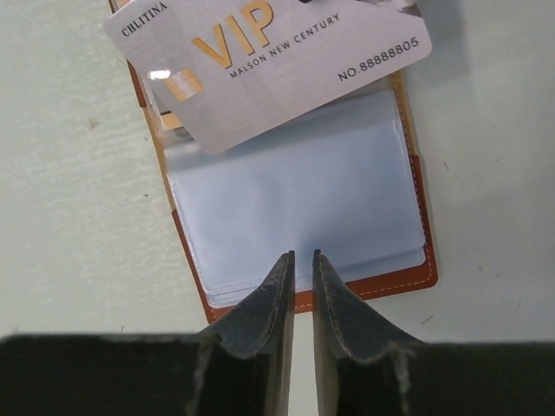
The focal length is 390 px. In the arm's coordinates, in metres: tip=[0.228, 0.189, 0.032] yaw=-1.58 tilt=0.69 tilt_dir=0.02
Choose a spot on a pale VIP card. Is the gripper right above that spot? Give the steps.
Pale VIP card: at (243, 62)
Spot straight below the gripper: (304, 245)
Gap right in the image ~ -0.018 m
Gap up in the image ~ 0.069 m
Image right, in the arm's axes = (cos(yaw), sin(yaw)) = (cos(-1.58), sin(-1.58)) = (-0.009, -1.000)
Image up, in the arm's axes = (-sin(yaw), cos(yaw)) = (1.000, -0.009)
Move = gap right * image right + gap up * image up = -0.018 * (-0.009, -1.000) + 0.069 * (1.000, -0.009) = (0.069, 0.017) m
Goal = tip + move = (0.228, 0.189) + (0.069, 0.017) = (0.297, 0.206) m
Distance to move = sqrt(0.069**2 + 0.017**2) = 0.071 m
Lined up (within 0.02 m)? 0.071 >= 0.02, so no
